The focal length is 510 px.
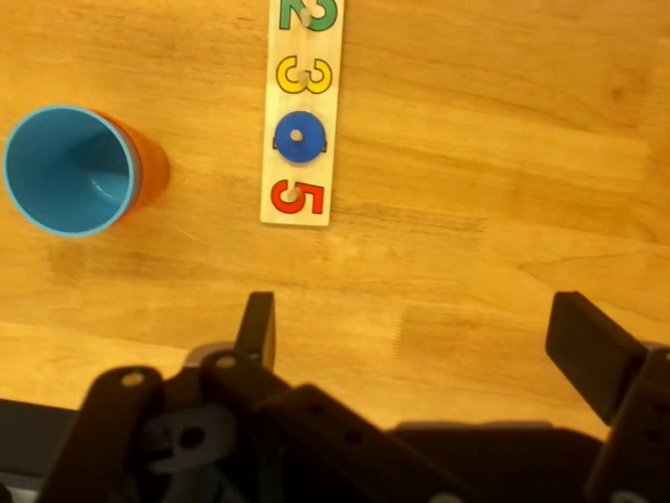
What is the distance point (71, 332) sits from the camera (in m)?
0.43

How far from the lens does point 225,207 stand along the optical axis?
414 mm

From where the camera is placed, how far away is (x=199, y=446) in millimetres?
111

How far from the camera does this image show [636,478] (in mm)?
74

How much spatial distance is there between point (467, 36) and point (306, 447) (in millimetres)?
381

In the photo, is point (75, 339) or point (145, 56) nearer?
point (145, 56)

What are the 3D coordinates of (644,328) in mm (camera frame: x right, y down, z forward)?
(258, 64, 433)

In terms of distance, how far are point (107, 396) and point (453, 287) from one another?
1.172ft

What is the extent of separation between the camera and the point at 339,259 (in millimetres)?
422

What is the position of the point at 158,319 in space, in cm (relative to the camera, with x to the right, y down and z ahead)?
(-15.0, 5.8, 43.1)

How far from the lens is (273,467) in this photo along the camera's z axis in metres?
0.09

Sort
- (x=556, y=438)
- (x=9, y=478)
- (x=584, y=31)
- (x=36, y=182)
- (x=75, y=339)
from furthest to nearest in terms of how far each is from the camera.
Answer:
1. (x=9, y=478)
2. (x=75, y=339)
3. (x=584, y=31)
4. (x=36, y=182)
5. (x=556, y=438)

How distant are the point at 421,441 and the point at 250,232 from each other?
13.45 inches

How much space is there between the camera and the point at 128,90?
0.40 metres

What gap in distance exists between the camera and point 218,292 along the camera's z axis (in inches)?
16.81

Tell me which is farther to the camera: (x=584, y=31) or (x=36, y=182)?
(x=584, y=31)

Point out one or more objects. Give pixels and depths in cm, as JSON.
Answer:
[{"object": "orange cup", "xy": [156, 167], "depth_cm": 37.4}, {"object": "wooden number peg board", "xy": [299, 167], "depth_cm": 40.0}, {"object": "blue disc", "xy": [299, 137], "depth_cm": 38.7}, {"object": "blue cup", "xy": [63, 172], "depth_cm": 37.3}]

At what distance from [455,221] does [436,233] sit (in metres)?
0.02
